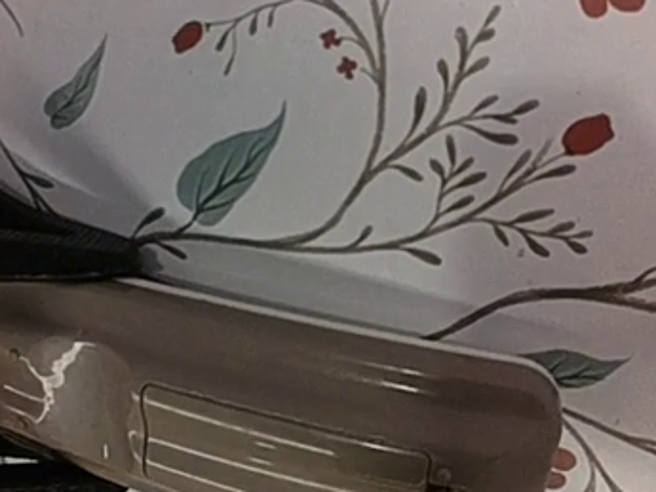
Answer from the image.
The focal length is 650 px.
> How far apart, point to point, are pixel x=567, y=175 and pixel x=480, y=487, in cm? Leave out the unit.
5.7
> Work out how far pixel x=567, y=175 is from the camera's viewpoint. In cm, please. Leave out the unit.
11.0
> is pixel x=575, y=23 closer than 16 centimetres to the camera
Return a boolean.
true
